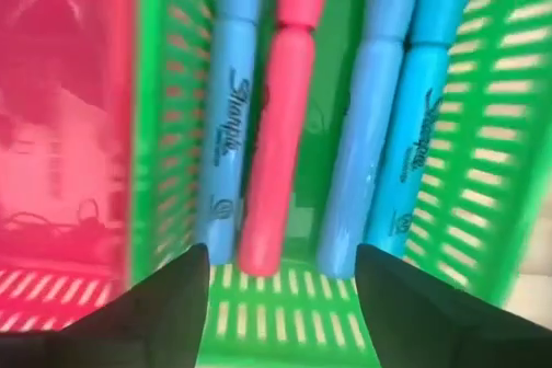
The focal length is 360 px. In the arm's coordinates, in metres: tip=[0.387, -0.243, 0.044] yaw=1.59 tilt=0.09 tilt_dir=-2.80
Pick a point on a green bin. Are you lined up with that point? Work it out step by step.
Green bin: at (315, 164)
Where the gripper would land: (280, 223)
Offset right in the image: about 0.014 m
Offset up in the image: about 0.022 m
Image right, in the arm's axes = (cos(yaw), sin(yaw)) = (cos(1.59), sin(1.59)) = (-0.019, 1.000)
Image up, in the arm's axes = (-sin(yaw), cos(yaw)) = (-1.000, -0.019)
Move = offset right * image right + offset up * image up = 0.014 * (-0.019, 1.000) + 0.022 * (-1.000, -0.019) = (-0.022, 0.014) m
Target = tip + move = (0.387, -0.243) + (-0.022, 0.014) = (0.365, -0.229) m
Distance to move = sqrt((-0.022)^2 + 0.014^2) = 0.026 m
Lined up (within 0.02 m)? 0.026 >= 0.02, so no
